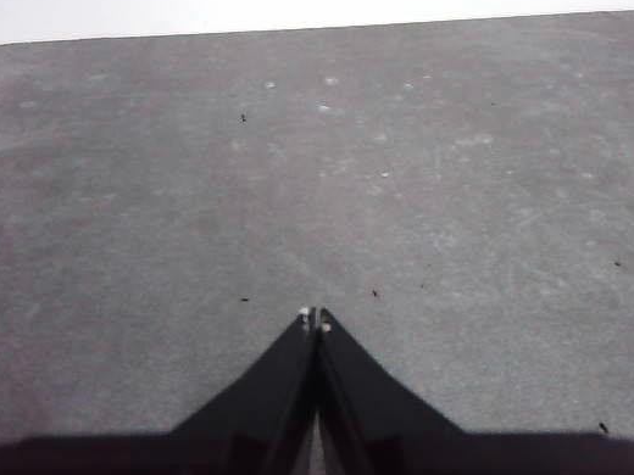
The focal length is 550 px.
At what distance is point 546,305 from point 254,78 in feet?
1.346

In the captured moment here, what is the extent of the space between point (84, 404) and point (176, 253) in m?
0.113

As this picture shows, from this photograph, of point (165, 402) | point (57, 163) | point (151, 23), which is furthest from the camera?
point (151, 23)

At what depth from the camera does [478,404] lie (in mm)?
257

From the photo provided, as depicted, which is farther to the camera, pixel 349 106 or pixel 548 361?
pixel 349 106

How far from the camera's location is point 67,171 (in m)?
0.438

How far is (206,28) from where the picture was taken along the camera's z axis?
2.331 feet

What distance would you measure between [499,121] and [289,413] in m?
0.462

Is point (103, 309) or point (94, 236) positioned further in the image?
point (94, 236)

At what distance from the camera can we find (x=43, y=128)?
0.503 meters

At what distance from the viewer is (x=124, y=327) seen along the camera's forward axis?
11.82 inches

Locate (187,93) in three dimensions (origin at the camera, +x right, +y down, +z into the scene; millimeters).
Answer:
(-134, -149, 566)

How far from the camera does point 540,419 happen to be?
25.0cm

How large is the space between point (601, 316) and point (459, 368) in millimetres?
90

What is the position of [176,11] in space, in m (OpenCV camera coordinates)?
(-0.178, -0.286, 0.691)

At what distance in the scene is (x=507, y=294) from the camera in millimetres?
316

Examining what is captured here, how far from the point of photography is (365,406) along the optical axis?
8.7 cm

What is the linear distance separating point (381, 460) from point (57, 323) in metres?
0.279

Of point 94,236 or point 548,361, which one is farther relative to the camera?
point 94,236

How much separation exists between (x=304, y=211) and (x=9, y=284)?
0.617 feet

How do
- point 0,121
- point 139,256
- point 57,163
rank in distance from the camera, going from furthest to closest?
point 0,121 → point 57,163 → point 139,256

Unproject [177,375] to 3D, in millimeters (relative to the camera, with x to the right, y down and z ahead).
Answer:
(-68, 67, 273)

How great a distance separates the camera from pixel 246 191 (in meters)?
0.409
